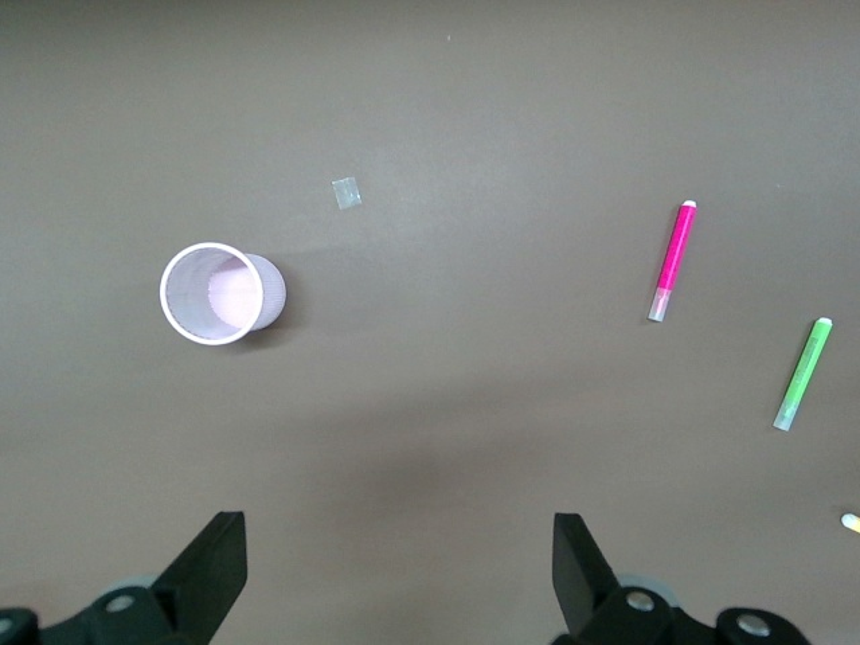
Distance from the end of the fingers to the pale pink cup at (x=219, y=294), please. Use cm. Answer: About 42.7 centimeters from the pale pink cup at (x=219, y=294).
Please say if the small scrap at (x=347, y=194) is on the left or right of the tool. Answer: Left, I think.
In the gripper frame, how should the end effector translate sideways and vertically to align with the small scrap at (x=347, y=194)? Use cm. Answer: The sideways and vertical offset from the gripper's axis to the small scrap at (x=347, y=194) is 7.9 centimeters to the left and 16.6 centimeters up.
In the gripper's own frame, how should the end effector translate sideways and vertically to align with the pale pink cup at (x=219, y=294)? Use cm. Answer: The alignment correction needed for the pale pink cup at (x=219, y=294) in gripper coordinates is 20.7 centimeters to the left and 6.4 centimeters up.
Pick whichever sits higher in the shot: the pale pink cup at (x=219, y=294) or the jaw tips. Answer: The pale pink cup at (x=219, y=294) is higher in the shot.
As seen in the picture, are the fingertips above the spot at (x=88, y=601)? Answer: Yes.
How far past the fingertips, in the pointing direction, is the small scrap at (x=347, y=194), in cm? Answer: Around 38.4 centimeters to go.
